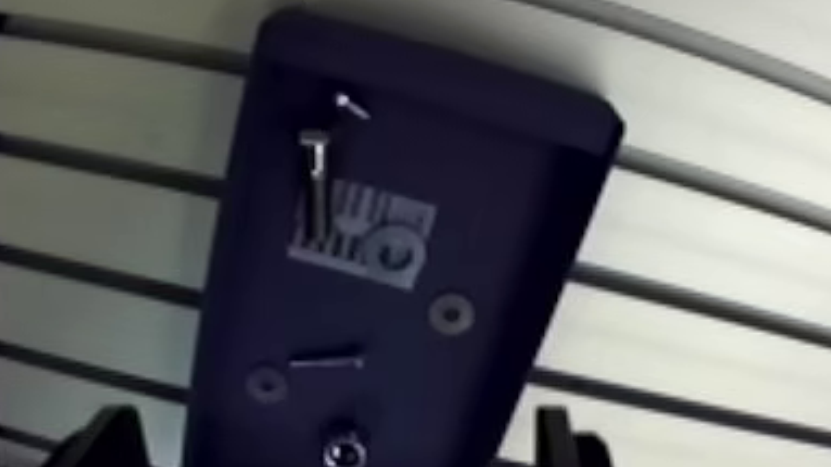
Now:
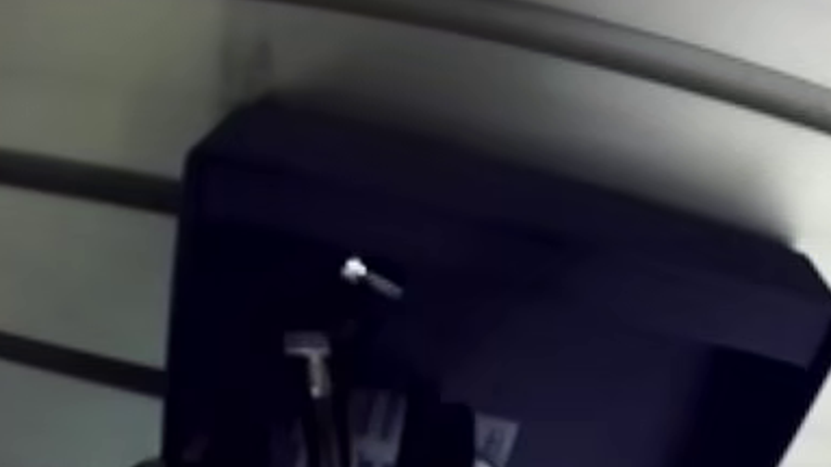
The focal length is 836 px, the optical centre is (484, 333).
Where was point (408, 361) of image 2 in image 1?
[372, 164]
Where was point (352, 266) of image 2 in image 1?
[340, 98]
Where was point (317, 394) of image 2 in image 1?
[316, 175]
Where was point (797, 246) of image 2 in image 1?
[606, 98]
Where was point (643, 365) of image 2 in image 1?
[513, 171]
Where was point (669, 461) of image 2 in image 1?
[533, 238]
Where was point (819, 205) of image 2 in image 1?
[620, 75]
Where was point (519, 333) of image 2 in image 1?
[438, 147]
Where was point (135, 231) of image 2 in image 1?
[211, 86]
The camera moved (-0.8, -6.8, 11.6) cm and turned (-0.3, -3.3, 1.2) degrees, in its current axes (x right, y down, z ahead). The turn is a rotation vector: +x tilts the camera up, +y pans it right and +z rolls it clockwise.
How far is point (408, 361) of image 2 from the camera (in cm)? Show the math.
Same point in image 1: (372, 164)
Lens distortion: small
Corrected for the turn = (372, 164) rotated by (0.3, 3.3, -1.2) degrees = (417, 162)
Disparity in y = 162 - 361 = -199 px
Pixels from centre = 162 - 333 = -171 px
Depth = (focal length × move down - pixels from centre × move ahead) / disparity = (836 × (-6.8) - (-171) × 11.6) / (-199) = (-5684.8 - (-1983.6)) / (-199) = -3701.2 / (-199) = 18.6 cm
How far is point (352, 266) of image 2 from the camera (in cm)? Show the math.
Same point in image 1: (340, 98)
Lens distortion: too large to triangulate
Estimated depth ≈ 16.4 cm
